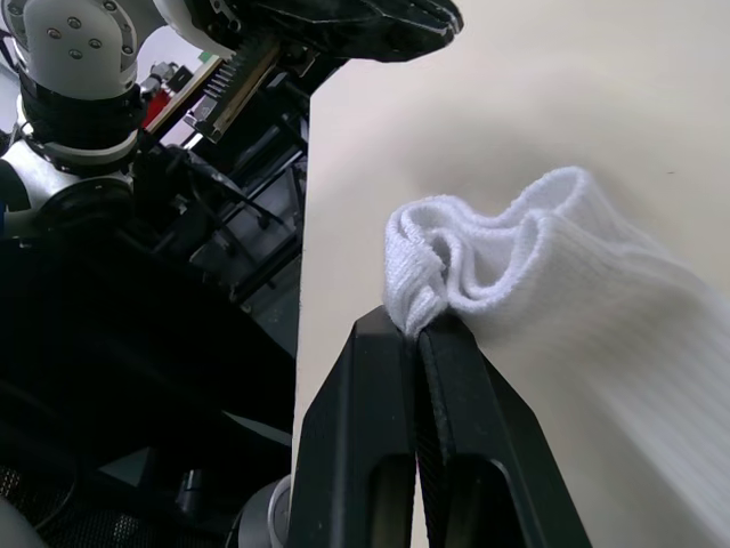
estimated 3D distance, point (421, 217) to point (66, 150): 9.9 inches
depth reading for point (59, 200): 10.7 inches
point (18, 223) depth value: 10.8 inches
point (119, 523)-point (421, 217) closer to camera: point (421, 217)
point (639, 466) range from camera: 4.3 inches
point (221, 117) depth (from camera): 6.5 inches
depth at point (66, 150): 10.1 inches
